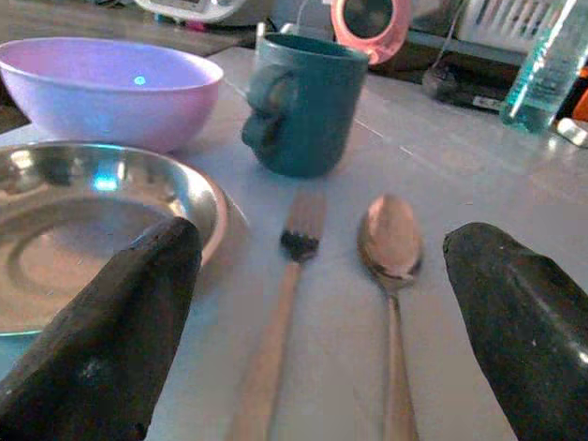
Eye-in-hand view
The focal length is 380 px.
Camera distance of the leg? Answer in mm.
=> Not in the image
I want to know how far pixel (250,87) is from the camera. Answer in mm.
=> 241
